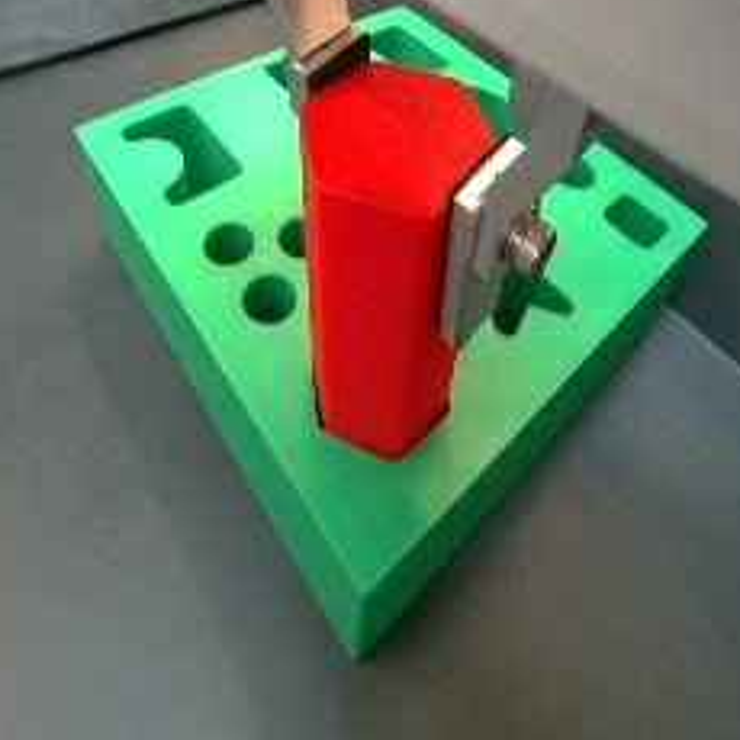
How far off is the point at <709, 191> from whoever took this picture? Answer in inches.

10.5 in

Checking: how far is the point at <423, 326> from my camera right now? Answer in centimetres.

13.2 cm

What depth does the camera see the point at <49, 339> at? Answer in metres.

0.248 m

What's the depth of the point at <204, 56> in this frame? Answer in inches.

15.8 in

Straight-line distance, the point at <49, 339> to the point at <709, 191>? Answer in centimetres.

34.8 cm

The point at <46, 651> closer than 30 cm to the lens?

yes

